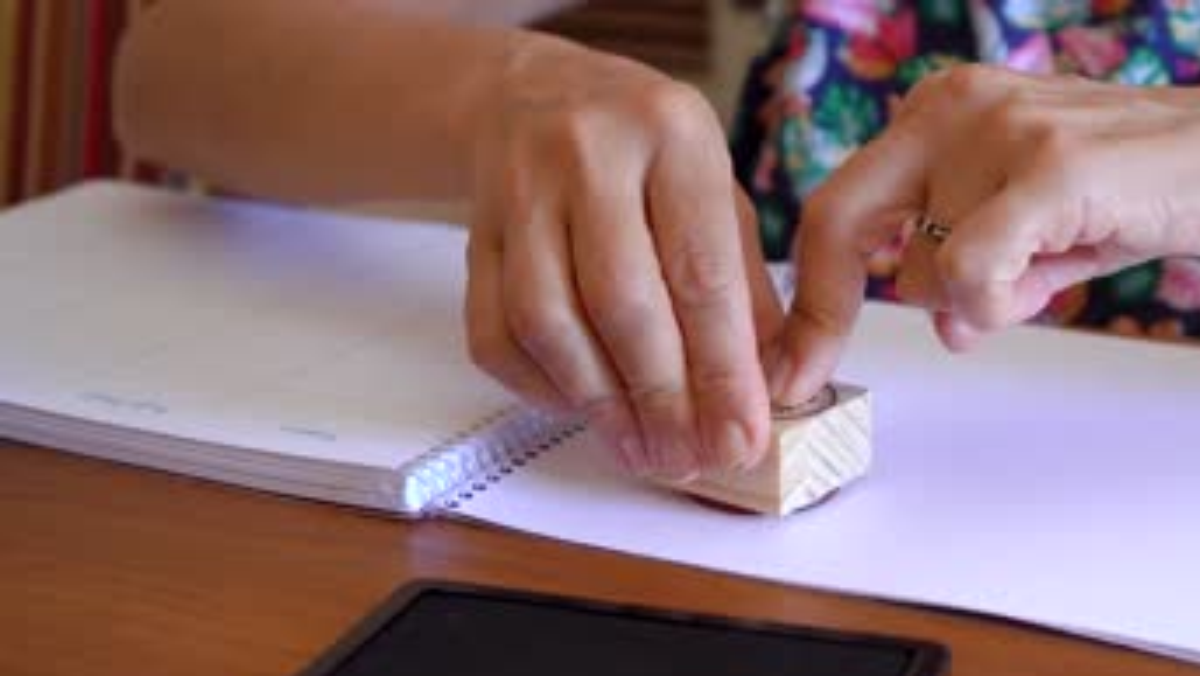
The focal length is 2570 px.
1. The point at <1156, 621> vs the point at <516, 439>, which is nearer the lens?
point at <1156, 621>
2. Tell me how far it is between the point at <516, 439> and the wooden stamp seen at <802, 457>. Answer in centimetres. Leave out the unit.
7.5
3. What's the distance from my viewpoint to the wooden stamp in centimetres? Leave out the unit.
54.2
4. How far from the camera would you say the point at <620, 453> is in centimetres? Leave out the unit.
55.6
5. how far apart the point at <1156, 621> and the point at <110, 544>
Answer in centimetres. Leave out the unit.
21.8
